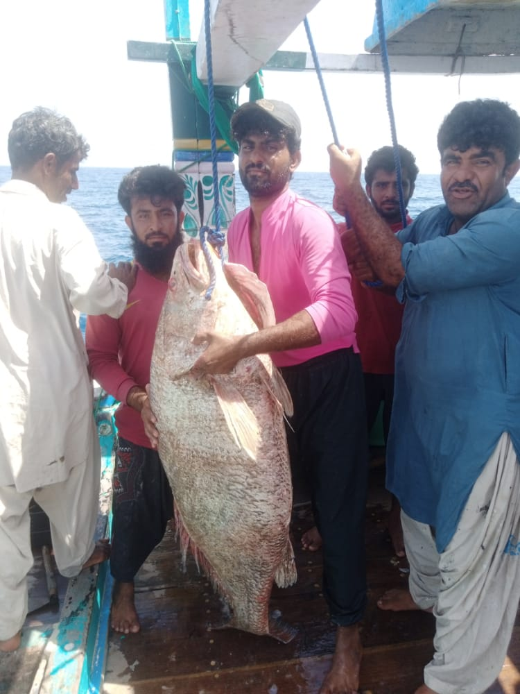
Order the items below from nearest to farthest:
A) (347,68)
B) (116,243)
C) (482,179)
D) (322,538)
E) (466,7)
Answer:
1. (482,179)
2. (322,538)
3. (466,7)
4. (347,68)
5. (116,243)

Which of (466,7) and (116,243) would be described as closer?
(466,7)

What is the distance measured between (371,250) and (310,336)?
21.0 inches

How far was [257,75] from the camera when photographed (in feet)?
14.5

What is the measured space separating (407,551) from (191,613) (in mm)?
1273

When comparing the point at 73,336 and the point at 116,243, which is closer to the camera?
the point at 73,336

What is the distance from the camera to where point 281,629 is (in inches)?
105

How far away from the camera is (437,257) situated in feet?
6.60

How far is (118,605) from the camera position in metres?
2.88

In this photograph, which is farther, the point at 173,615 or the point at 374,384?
the point at 374,384

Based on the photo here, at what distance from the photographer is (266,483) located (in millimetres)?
2262

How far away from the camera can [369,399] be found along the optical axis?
3656mm

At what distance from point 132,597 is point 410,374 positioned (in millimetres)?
1997

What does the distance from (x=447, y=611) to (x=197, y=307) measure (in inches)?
67.7

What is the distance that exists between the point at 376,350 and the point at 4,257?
7.64 ft

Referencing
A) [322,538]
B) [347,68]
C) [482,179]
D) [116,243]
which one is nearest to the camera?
[482,179]

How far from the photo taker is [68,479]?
9.25 ft

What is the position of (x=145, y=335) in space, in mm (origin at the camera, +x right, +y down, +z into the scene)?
(-631, -63, 2803)

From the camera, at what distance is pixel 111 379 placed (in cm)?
272

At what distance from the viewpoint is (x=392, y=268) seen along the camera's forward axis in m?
2.20

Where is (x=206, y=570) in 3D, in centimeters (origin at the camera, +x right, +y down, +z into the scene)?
(-28, 115, 262)

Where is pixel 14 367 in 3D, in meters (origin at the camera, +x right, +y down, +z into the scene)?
(-1.18, 0.10, 2.45)

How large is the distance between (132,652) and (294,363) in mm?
1754
